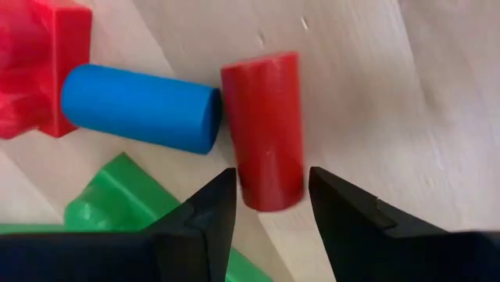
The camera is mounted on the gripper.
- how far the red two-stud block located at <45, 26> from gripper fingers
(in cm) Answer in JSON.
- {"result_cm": 11.4}
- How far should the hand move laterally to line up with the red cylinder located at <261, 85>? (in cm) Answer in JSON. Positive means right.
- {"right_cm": -0.7}
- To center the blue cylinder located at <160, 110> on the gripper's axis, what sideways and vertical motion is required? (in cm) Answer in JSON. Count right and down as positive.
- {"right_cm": -4.5, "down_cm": -3.2}
